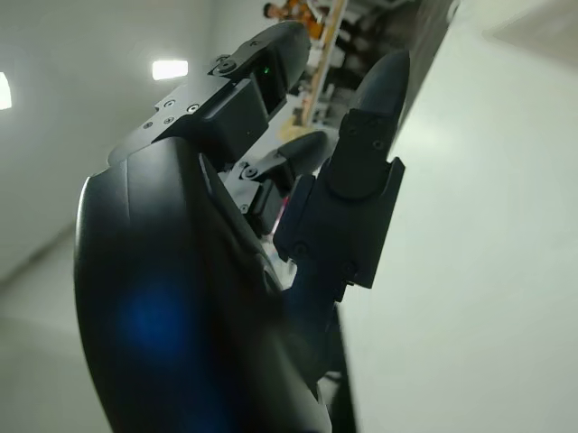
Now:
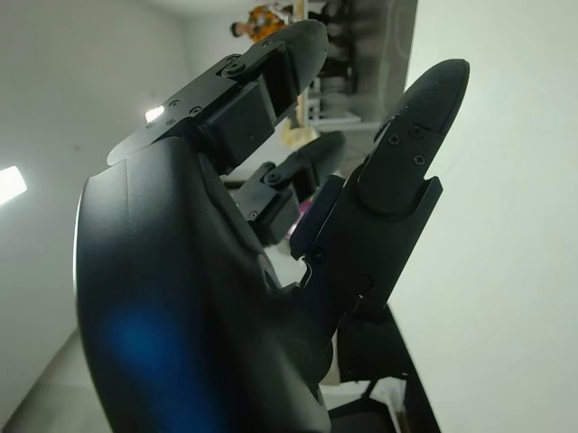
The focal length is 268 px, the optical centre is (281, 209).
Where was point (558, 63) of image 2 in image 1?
[542, 122]
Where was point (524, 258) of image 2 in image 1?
[468, 283]
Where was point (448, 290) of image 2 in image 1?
[398, 301]
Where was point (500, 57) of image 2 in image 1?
[497, 105]
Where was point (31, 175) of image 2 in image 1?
[17, 97]
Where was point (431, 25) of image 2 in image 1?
[447, 61]
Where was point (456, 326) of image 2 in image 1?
[396, 334]
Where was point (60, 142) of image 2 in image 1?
[56, 72]
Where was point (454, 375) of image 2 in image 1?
[384, 378]
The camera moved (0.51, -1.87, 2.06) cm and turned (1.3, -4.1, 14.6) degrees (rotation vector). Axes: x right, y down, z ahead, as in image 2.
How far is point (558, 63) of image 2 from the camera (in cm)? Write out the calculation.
In image 1: (542, 122)
Lens distortion: too large to triangulate
Estimated depth ≈ 23.5 cm
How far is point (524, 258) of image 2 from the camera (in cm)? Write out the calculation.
In image 1: (468, 283)
Lens distortion: small
Corrected for the turn = (468, 283) rotated by (-1.3, 4.1, -14.6) degrees = (513, 239)
Shift in y = 239 - 258 = -19 px
Pixels from centre = 239 - 209 = 30 px
Depth = (focal length × move down - pixels from centre × move ahead) / shift = (268 × (-1.87) - 30 × 2.06) / (-19) = (-501.16 - 61.8) / (-19) = -562.96 / (-19) = 29.6 cm
